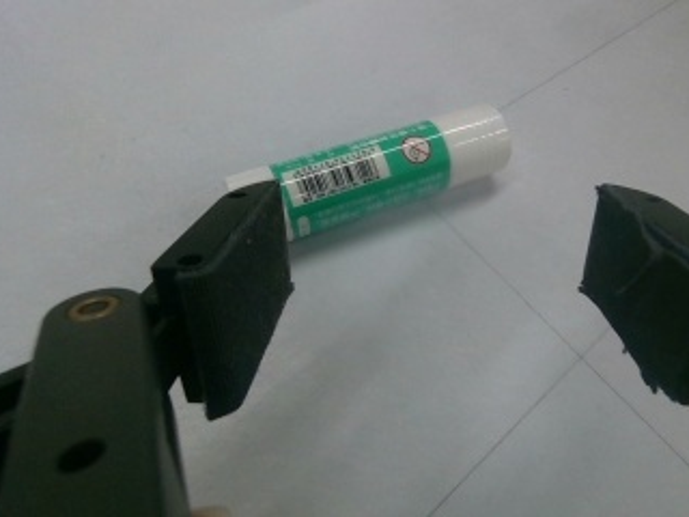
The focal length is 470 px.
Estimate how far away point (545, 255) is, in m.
0.17
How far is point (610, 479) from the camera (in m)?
0.13
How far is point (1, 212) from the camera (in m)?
0.15
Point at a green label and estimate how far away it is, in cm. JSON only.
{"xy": [358, 177], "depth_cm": 14.7}
